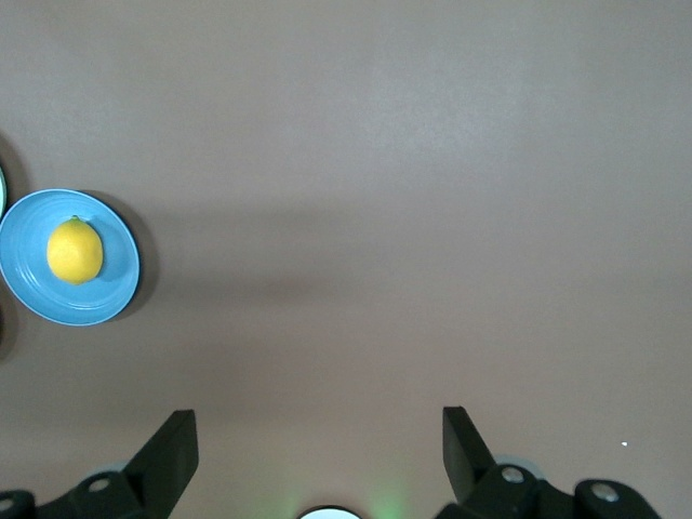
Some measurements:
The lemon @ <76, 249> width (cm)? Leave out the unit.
7.5
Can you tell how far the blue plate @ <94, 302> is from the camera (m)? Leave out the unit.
0.610
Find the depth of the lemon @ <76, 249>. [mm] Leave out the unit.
545
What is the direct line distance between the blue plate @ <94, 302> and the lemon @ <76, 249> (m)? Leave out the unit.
0.101
